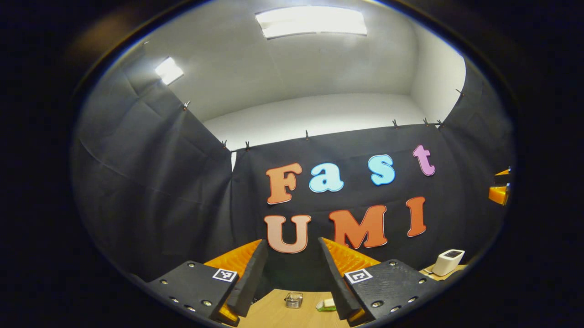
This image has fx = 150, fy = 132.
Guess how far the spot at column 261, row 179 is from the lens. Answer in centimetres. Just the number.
112.9
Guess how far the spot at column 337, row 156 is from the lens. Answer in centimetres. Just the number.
105.4
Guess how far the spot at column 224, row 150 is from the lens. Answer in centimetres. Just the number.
125.9
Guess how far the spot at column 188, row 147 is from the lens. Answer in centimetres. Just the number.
82.9
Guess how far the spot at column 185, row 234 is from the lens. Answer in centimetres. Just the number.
56.9
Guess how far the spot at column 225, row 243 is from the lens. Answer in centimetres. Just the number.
80.9
